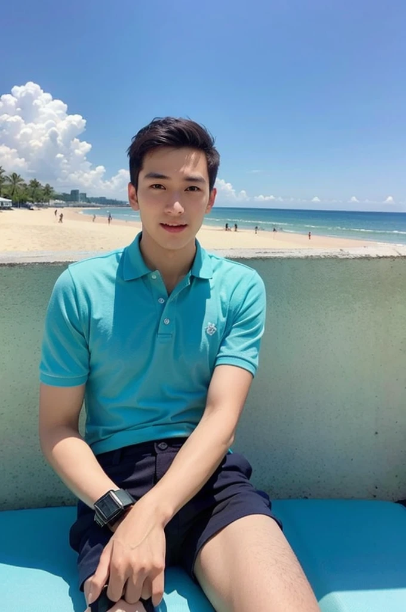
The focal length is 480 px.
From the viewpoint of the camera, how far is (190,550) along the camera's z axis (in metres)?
1.54

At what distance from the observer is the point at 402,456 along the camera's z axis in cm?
243

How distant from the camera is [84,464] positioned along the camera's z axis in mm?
1539

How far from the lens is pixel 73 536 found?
5.28 feet

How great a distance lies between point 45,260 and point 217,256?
2.41 ft

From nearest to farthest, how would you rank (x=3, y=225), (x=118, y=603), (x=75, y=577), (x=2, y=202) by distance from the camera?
1. (x=118, y=603)
2. (x=75, y=577)
3. (x=3, y=225)
4. (x=2, y=202)

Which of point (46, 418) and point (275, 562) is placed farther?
point (46, 418)

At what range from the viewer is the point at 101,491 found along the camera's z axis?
1466mm

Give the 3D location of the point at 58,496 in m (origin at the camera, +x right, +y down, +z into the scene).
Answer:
(-0.67, 0.89, 2.23)

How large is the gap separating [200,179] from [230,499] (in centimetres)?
112

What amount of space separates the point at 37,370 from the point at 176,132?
1.19 m

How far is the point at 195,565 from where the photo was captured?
4.97 ft

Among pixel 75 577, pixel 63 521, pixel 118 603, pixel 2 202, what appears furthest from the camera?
pixel 2 202

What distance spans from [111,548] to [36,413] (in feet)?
3.23

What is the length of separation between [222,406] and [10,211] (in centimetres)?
7409

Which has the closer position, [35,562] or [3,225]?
[35,562]

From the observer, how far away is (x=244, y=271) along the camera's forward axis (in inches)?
74.6

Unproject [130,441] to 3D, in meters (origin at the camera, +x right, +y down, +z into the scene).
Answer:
(-0.25, 0.47, 1.66)

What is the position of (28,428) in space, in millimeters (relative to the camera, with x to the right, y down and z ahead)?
(-788, 553, 2166)

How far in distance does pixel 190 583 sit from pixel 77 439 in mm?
596

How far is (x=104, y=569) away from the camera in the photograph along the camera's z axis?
1293mm

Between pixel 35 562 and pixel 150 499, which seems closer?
pixel 150 499

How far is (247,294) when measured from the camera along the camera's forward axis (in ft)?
6.00
